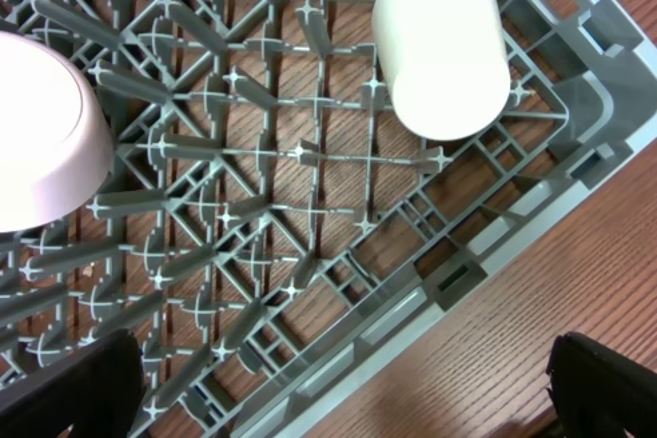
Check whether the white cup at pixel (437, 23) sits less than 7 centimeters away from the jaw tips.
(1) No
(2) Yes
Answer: 1
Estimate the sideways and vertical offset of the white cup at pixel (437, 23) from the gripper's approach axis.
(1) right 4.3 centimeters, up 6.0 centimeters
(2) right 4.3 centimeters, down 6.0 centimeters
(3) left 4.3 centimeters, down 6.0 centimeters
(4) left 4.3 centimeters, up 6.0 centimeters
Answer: 1
